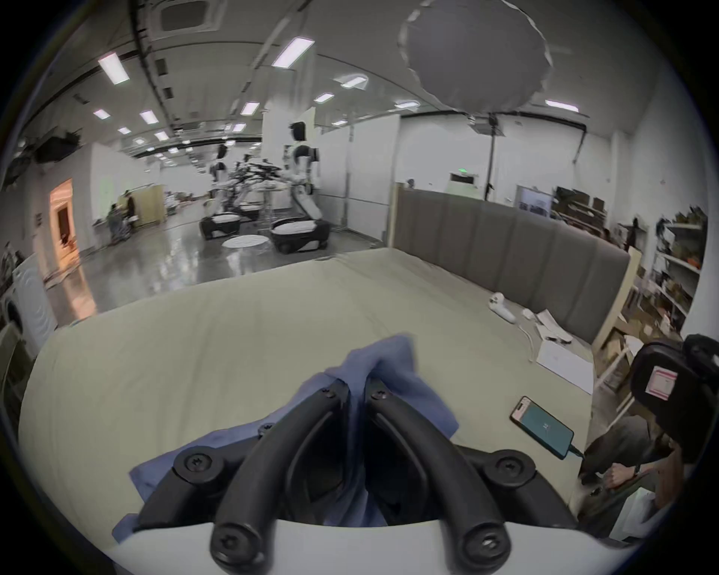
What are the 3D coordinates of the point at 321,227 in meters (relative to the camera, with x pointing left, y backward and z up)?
(0.459, -2.427, 0.730)

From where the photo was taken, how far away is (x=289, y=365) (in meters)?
0.41

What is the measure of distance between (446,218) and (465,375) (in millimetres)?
711

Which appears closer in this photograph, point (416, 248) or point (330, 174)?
point (416, 248)

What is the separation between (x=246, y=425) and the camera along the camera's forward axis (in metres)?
0.26

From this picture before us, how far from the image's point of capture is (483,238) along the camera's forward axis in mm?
756

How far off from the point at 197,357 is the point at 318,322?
32.2cm

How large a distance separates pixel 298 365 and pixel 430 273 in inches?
26.95

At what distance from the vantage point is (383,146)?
2.38 meters

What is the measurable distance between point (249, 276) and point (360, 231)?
2623mm

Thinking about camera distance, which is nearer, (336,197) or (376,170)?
(376,170)

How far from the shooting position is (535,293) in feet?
2.03

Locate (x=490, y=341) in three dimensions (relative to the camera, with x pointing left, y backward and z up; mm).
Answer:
(-355, -500, -144)

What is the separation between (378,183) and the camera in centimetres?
265.2

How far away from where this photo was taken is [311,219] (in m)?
2.51

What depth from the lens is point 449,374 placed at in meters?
0.40

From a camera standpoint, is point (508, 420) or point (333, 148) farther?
point (333, 148)

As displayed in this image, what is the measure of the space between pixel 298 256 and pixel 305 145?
126.9 centimetres

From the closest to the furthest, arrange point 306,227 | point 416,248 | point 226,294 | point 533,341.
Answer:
point 533,341 < point 226,294 < point 416,248 < point 306,227

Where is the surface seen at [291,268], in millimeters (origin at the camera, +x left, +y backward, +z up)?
(292, -878, 86)

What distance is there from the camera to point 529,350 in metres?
0.46

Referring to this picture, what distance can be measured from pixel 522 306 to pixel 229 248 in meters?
1.60

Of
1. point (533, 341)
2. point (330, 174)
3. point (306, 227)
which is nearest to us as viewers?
point (533, 341)
